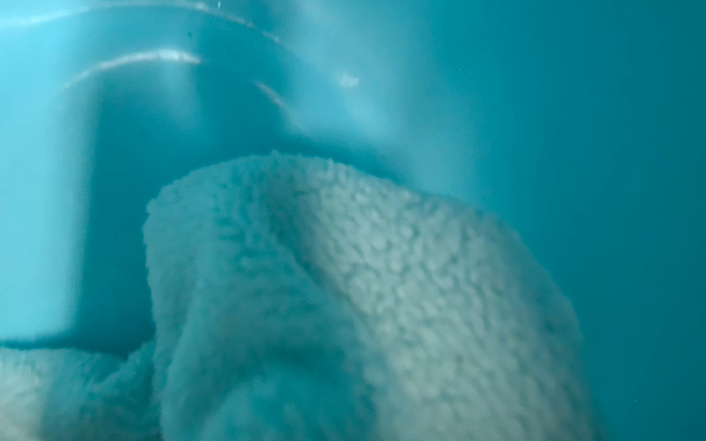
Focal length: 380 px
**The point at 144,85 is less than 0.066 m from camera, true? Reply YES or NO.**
NO

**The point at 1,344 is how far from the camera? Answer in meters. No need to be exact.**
Roughly 0.09 m from the viewpoint.

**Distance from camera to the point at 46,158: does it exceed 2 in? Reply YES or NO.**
YES

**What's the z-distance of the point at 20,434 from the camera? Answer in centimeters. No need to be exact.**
Approximately 9 cm.

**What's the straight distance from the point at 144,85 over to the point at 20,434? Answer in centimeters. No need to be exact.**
They're about 10 cm apart.

